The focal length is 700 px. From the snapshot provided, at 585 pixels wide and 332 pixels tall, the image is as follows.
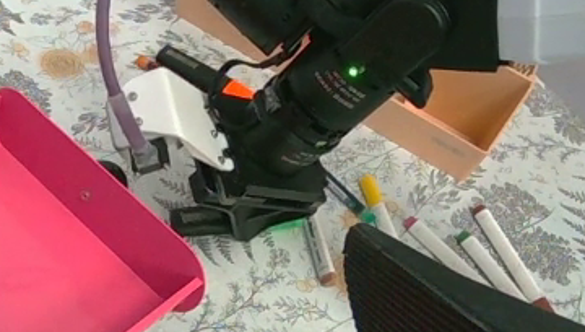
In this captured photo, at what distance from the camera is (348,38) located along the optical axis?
395 millimetres

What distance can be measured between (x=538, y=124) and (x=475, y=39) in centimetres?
45.6

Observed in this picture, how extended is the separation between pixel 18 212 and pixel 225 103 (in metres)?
0.159

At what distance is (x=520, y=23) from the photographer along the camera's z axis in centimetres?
34.5

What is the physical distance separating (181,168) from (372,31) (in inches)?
9.92

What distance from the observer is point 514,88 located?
671mm

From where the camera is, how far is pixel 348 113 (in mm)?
425

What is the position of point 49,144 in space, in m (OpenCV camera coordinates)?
(-0.142, -0.013, 0.392)

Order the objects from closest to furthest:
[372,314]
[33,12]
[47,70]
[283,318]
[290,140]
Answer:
[372,314], [290,140], [283,318], [47,70], [33,12]

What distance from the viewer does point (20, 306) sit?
33.8 cm

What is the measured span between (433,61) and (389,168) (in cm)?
29.4

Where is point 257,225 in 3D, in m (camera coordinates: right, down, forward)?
(-0.028, 0.044, 0.531)

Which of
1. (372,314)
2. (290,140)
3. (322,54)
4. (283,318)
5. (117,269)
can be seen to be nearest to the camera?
(372,314)

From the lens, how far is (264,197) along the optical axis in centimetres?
46.3

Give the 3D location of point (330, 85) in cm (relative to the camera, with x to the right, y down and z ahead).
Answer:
(2.0, -4.6, 41.3)

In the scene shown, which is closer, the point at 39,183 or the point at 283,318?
the point at 39,183

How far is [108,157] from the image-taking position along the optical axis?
563 mm

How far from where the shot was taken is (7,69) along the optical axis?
58.4 cm

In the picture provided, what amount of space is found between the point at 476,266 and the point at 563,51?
0.312 meters

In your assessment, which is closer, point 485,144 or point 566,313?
point 566,313

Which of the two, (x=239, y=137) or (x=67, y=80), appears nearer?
(x=239, y=137)

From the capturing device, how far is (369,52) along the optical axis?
39.1 centimetres

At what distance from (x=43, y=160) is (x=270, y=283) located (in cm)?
21.7
